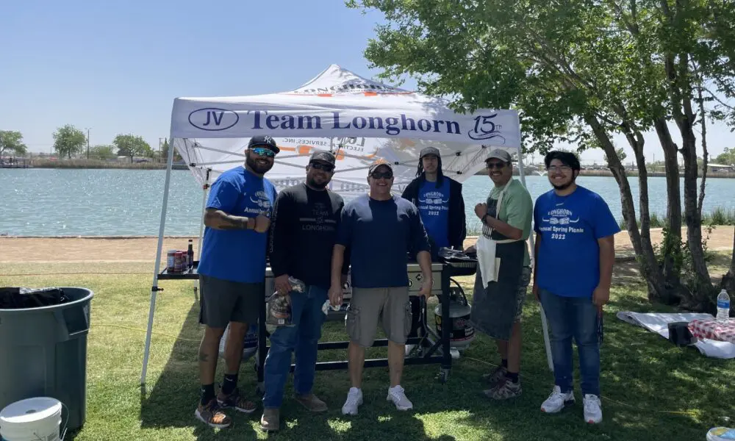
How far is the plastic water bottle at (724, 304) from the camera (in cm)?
581.6
